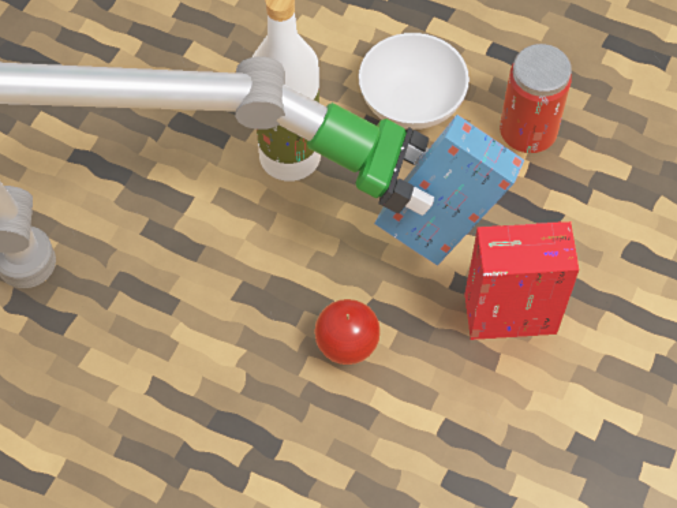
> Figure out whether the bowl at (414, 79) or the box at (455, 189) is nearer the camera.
The box
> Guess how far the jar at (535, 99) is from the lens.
1.54 m
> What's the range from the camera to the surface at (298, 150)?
1.57 m
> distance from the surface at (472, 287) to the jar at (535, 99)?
0.24 m
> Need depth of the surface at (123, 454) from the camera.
1.47 m
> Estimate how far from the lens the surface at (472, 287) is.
1.48 m
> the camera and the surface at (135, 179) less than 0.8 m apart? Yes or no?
No
